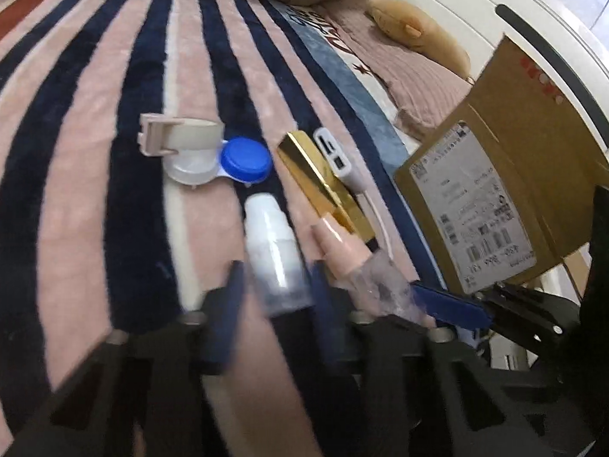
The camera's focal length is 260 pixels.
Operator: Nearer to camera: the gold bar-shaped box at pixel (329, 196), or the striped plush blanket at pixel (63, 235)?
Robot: the striped plush blanket
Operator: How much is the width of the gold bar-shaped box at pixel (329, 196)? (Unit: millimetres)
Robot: 23 millimetres
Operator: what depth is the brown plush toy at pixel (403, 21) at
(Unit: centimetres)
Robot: 35.0 centimetres
